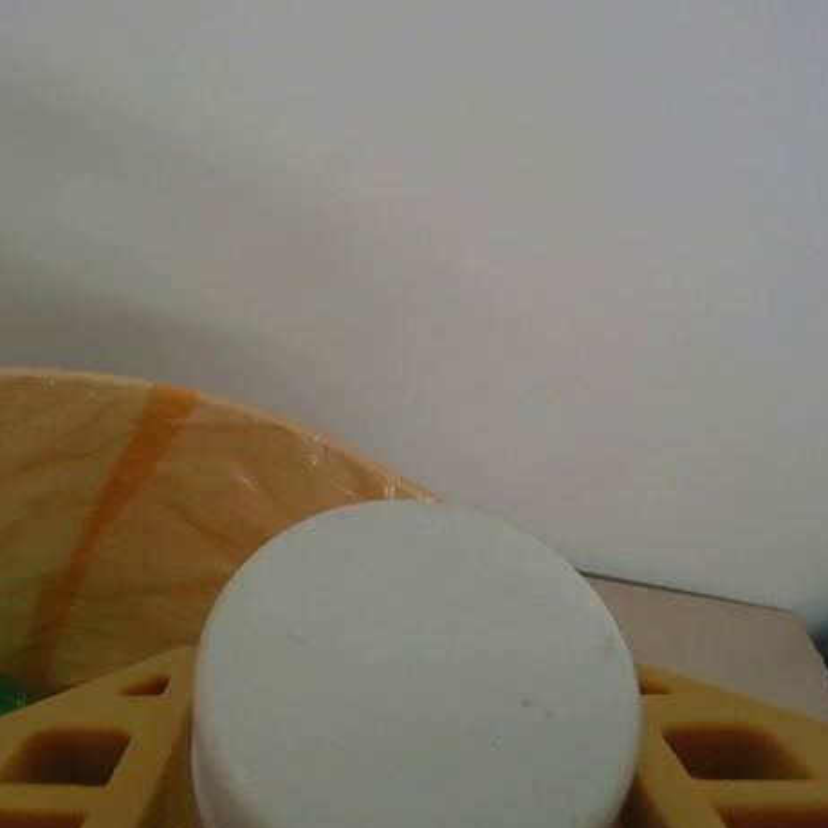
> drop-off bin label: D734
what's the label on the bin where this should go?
D734
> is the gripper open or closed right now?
open, around a round white object
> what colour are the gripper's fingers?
yellow-orange
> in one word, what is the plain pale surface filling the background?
wall
> How far must the arm move sideways so the gripper is aligned with the spot @ (412, 704), in cm?
For the spot @ (412, 704): 0.1 centimetres to the right.
